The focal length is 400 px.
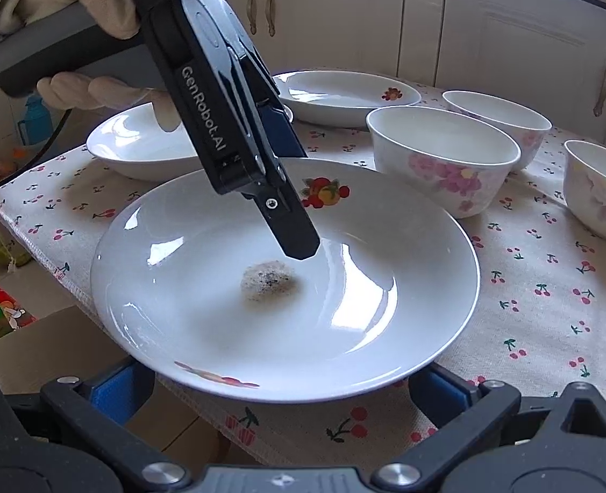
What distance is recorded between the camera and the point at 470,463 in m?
0.056

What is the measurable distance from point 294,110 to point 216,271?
251 mm

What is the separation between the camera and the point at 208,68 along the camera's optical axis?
0.128 meters

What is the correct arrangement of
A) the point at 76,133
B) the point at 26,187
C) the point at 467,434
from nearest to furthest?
1. the point at 467,434
2. the point at 26,187
3. the point at 76,133

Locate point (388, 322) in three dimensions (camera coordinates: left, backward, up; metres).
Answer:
(-0.036, -0.163, -0.031)

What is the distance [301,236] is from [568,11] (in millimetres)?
748

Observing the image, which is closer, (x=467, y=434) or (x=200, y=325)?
(x=467, y=434)

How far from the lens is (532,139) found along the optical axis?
0.296 meters

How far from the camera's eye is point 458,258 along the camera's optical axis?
16.6 centimetres

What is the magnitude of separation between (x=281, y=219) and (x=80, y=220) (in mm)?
173

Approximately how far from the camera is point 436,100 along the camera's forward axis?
526mm

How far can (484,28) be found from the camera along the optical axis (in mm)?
647

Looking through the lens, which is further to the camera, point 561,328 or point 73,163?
point 73,163

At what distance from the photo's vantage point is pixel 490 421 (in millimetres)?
72

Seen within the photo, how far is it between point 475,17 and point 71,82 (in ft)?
2.471

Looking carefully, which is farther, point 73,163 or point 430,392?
point 73,163

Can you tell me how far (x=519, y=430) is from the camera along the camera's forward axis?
0.259 feet

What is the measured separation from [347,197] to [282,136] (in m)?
0.063

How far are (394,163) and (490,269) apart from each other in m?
0.086

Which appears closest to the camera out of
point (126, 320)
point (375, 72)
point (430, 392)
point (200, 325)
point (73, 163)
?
point (430, 392)

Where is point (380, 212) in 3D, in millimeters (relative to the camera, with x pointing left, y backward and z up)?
(-43, -218, 19)

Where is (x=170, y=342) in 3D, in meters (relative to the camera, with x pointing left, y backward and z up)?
(0.050, -0.144, -0.036)

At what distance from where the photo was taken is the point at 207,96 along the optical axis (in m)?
0.132
